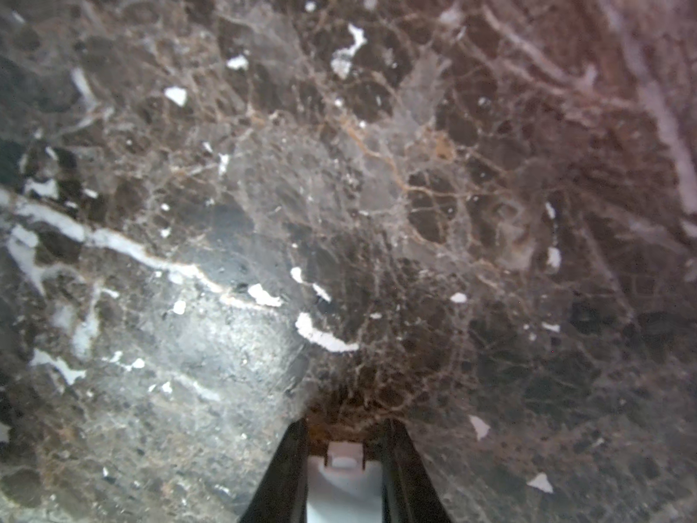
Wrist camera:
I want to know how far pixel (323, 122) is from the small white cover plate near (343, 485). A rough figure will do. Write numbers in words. eleven centimetres
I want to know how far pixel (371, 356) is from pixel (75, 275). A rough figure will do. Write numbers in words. ten centimetres
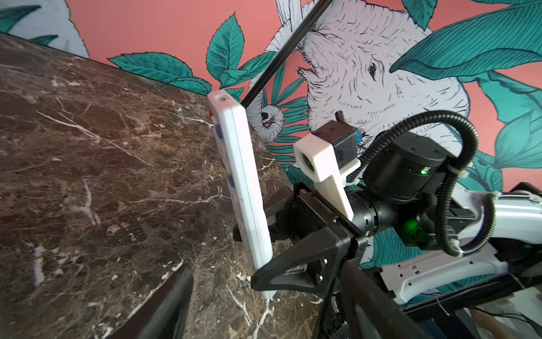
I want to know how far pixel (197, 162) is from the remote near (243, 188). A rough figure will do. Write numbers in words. thirty-eight centimetres
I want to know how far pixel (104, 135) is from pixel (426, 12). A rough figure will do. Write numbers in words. ninety-three centimetres
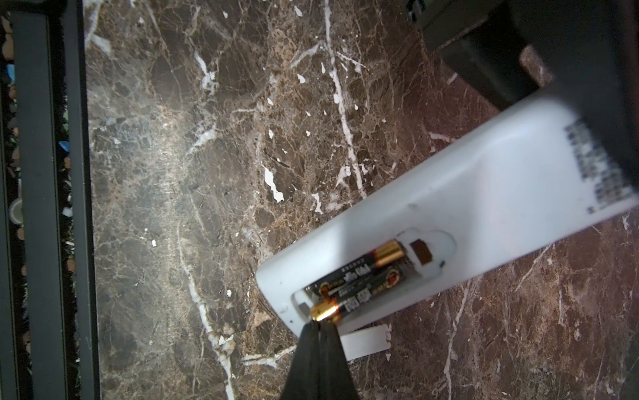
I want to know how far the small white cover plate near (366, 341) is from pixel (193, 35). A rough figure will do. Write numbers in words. thirty centimetres
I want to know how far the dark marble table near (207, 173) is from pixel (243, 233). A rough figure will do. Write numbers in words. six centimetres
